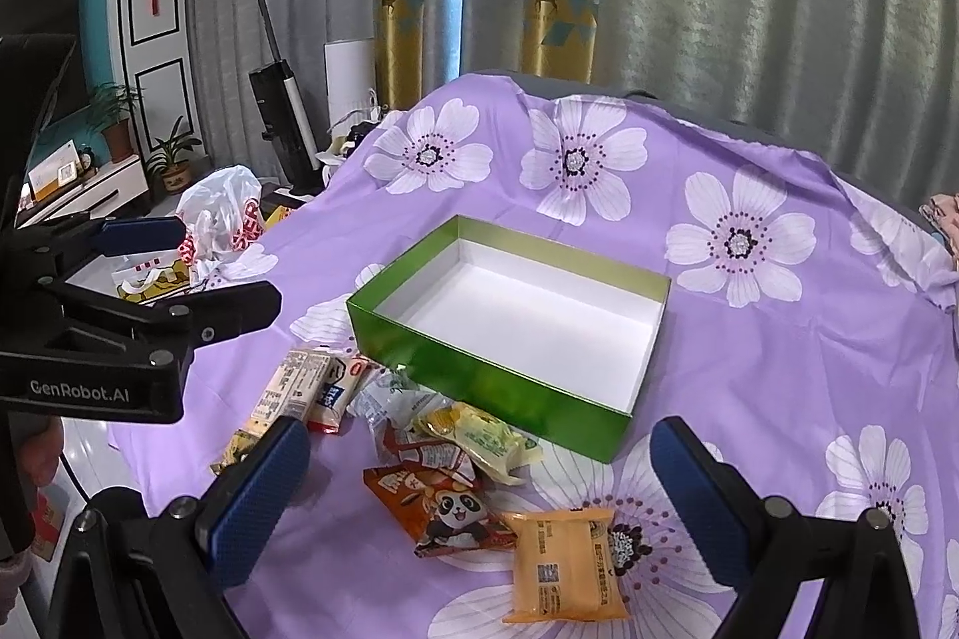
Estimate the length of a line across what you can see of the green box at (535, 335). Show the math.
True span ≈ 29.4 cm
Edge pixels: (369, 281), (645, 372)
Span in the image = √((645 - 369)² + (372 - 281)²) = 291 px
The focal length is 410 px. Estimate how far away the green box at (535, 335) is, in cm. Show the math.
Distance = focal length × true span / span in the image = 410 × 29.4 / 291 = 41.4 cm
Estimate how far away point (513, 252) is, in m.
0.48
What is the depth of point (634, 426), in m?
0.34
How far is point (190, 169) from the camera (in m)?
1.76
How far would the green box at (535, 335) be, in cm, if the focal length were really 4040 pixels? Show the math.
Distance = focal length × true span / span in the image = 4040 × 29.4 / 291 = 408.2 cm
